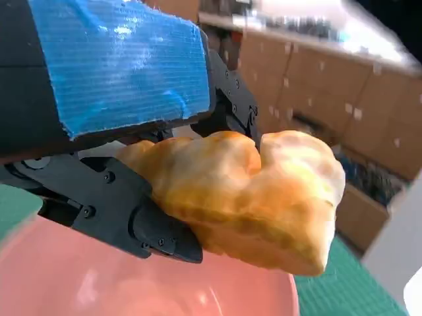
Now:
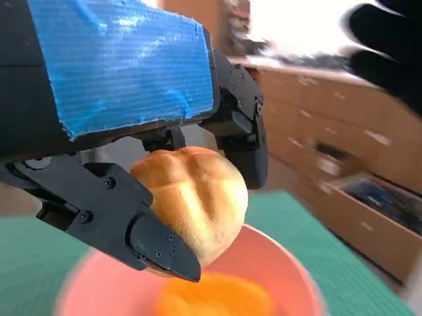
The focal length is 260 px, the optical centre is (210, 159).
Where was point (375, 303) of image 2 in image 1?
[346, 277]
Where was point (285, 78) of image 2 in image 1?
[269, 44]
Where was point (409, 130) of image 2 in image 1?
[385, 105]
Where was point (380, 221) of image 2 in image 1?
[350, 192]
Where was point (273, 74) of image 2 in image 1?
[258, 39]
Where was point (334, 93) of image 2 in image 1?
[318, 63]
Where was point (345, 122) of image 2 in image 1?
[325, 94]
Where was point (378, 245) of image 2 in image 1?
[345, 215]
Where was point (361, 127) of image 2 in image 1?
[340, 100]
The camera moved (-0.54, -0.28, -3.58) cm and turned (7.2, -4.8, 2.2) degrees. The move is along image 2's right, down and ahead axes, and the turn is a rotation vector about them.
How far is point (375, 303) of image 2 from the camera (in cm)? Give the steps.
In image 1: (346, 277)
Lens distortion: small
With the camera's turn undone = (346, 277) rotated by (-7.2, 4.8, -2.2) degrees = (392, 320)
Disparity in x = 392 - 375 = 17 px
Pixels from centre = 392 - 210 = 182 px
Depth = (focal length * move right - pixels from centre * move ahead) / disparity = (260 * (-0.54) - 182 * (-3.58)) / 17 = (-140.4 - (-651.56)) / 17 = 511.16 / 17 = 30.1 cm
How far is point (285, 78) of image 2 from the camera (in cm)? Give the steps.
In image 1: (269, 44)
Lens distortion: small
With the camera's turn undone = (269, 44) rotated by (-7.2, 4.8, -2.2) degrees = (285, 77)
Disparity in y = 77 - 78 = -1 px, too small to triangulate
Estimated depth: about 216.4 cm
